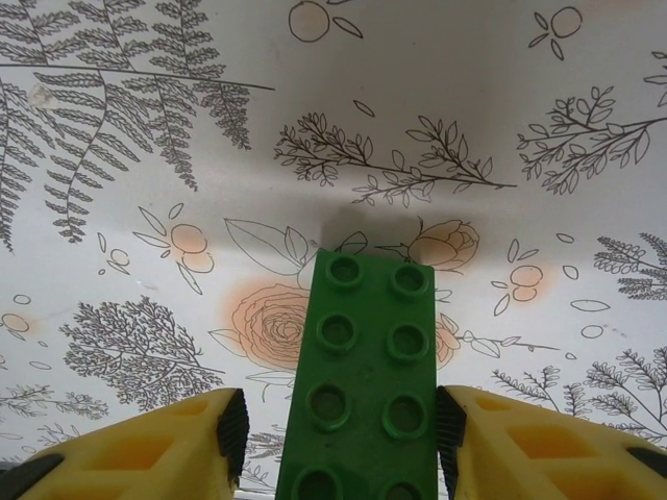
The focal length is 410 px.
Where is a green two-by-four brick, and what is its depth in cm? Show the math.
Pixel: (365, 386)
Edge pixels: (296, 375), (436, 375)
Apparent span = 436 - 296 = 140 px
True span: about 3.2 cm
Depth = focal length * true span / apparent span = 410 * 3.2 / 140 = 9.4 cm
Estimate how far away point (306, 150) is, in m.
0.100
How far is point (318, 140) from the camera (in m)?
0.099
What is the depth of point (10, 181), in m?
0.112
